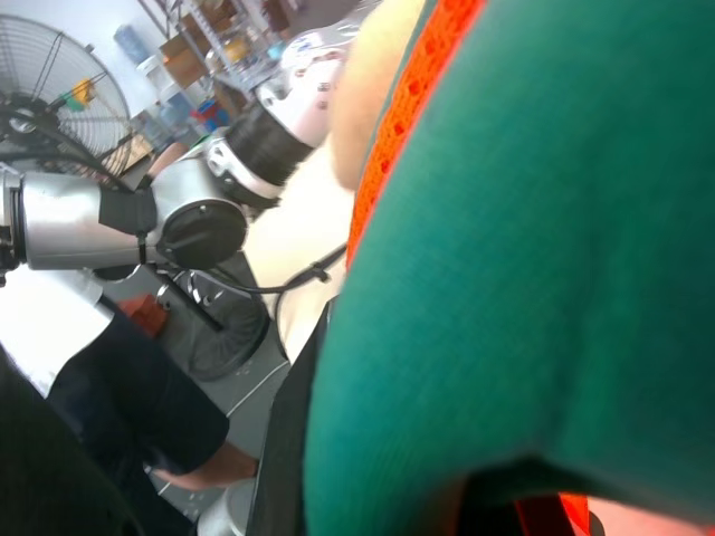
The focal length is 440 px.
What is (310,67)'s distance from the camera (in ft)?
0.933

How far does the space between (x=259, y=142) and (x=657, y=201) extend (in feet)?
0.964

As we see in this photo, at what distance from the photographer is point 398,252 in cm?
5.6

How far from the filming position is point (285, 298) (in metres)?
0.459

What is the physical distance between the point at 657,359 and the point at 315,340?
0.161ft

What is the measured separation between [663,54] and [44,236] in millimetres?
343

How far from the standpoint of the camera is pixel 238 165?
324mm

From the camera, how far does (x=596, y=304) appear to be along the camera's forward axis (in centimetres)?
5.3

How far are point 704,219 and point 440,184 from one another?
0.096 feet

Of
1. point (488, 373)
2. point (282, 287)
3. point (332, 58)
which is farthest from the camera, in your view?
point (282, 287)

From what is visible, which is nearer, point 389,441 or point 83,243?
point 389,441

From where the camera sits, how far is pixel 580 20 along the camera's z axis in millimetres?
51

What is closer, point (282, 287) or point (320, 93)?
point (320, 93)

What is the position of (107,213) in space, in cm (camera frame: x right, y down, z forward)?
(-17.2, -3.8, 30.8)

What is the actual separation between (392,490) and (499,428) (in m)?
0.015

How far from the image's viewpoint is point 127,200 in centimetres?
32.0

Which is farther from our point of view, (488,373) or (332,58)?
(332,58)

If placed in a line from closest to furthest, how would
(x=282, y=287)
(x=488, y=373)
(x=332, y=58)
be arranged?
(x=488, y=373) < (x=332, y=58) < (x=282, y=287)

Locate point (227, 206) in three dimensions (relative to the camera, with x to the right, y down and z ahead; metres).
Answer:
(-0.093, -0.046, 0.330)

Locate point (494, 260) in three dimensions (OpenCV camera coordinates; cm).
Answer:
(1.7, -0.1, 5.4)

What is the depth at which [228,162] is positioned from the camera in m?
0.326

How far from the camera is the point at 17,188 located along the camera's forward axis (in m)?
0.290
